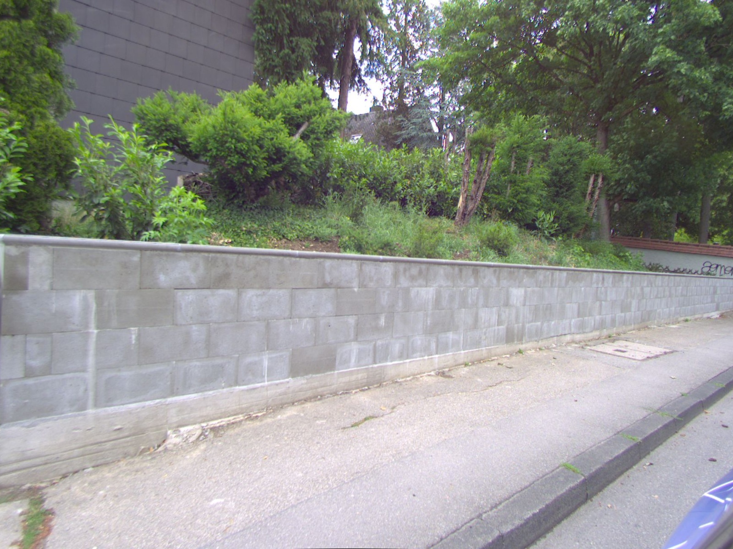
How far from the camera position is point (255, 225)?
5.76 m

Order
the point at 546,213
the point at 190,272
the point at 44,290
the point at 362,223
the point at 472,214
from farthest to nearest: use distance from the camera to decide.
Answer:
the point at 546,213 > the point at 472,214 > the point at 362,223 > the point at 190,272 > the point at 44,290

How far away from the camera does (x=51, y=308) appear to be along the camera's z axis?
2706mm

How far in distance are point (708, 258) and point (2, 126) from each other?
23356 millimetres

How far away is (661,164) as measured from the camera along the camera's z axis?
53.8 ft

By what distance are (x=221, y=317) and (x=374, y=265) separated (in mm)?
1633

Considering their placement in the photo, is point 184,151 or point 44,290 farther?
point 184,151

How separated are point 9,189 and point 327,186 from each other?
5.66 metres

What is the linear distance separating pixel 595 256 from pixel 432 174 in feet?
15.8

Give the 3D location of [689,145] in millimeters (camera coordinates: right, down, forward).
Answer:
(11349, -4361, 16288)

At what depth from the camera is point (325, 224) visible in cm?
658

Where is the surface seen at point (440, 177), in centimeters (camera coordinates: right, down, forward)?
(181, -230, 1123)

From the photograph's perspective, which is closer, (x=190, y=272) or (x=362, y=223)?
(x=190, y=272)

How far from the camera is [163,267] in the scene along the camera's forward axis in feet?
10.3

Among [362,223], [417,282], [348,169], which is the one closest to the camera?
[417,282]

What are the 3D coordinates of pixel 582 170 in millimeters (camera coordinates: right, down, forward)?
(5895, -2735, 12592)

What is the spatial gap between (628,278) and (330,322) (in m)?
7.42

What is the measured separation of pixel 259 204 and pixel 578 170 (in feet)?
32.0

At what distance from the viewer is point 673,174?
16416 millimetres

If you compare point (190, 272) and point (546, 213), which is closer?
point (190, 272)

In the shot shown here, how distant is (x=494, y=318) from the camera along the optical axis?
5.99 m

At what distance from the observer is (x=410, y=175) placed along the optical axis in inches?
408

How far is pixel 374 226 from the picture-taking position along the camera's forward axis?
719 cm
